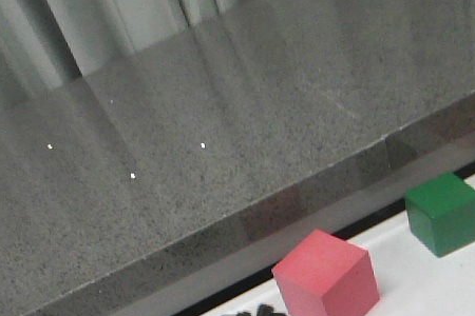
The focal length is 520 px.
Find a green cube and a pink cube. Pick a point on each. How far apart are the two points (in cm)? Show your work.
Green cube: at (444, 209), depth ≈ 45.1 cm
Pink cube: at (325, 278), depth ≈ 41.8 cm
Offset in the image plane ≈ 12.2 cm
Depth offset = 45.1 - 41.8 = 3.3 cm
Straight-line distance = sqrt(offset in the image plane^2 + depth offset^2) = sqrt(12.2^2 + 3.3^2) = 12.6 cm
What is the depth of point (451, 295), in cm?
44.1
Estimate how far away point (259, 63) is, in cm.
72.9
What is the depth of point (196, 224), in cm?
46.9
